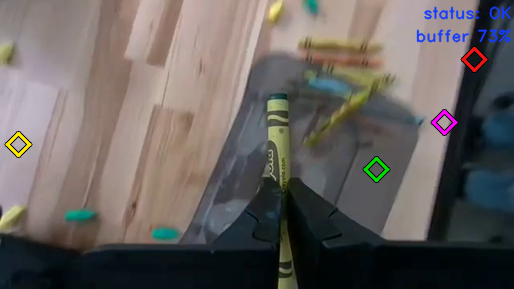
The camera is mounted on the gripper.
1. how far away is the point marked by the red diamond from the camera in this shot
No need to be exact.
286 millimeters.
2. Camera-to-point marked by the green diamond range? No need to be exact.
279 millimeters.
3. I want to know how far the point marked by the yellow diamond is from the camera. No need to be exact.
265 millimeters.
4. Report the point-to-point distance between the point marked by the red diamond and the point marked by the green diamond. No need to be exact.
165 millimeters.
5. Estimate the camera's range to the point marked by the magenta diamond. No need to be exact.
284 millimeters.
